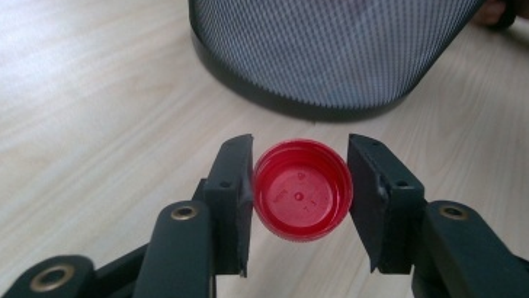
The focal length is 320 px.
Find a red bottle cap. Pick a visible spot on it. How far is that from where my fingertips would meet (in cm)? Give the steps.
Where the fingertips would meet: pixel (297, 162), depth: about 11.4 cm
Red bottle cap: pixel (301, 173), depth: about 9.5 cm
Forward = object depth - fingertip depth = 9.5 - 11.4 = -1.9 cm
Right of the fingertips: about 0.0 cm
Down from the fingertips: about 0.2 cm
Straight-line distance = sqrt(forward^2 + right^2 + down^2) = sqrt((-1.9)^2 + 0.0^2 + 0.2^2) = 1.9 cm
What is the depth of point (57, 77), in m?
0.19
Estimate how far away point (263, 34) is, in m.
0.17
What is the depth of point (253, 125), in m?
0.20
